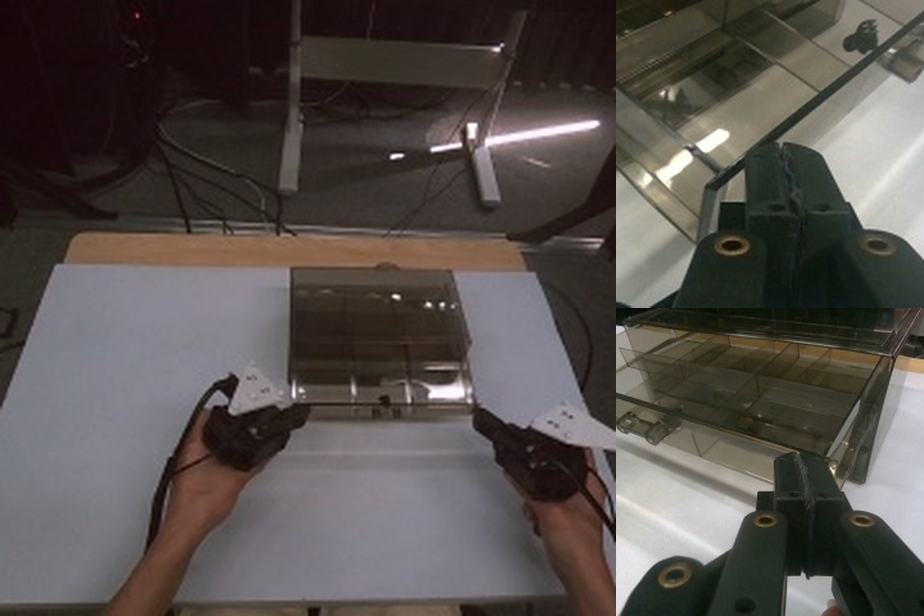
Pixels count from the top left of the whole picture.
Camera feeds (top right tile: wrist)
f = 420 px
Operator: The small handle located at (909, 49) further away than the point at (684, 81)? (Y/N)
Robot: N
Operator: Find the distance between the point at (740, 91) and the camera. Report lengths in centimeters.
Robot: 25.5 cm
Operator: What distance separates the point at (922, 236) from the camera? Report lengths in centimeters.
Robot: 20.9 cm
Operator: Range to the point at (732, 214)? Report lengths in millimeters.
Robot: 85 mm
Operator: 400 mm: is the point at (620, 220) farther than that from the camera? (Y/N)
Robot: N
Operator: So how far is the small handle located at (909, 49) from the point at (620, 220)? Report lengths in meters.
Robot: 0.142 m
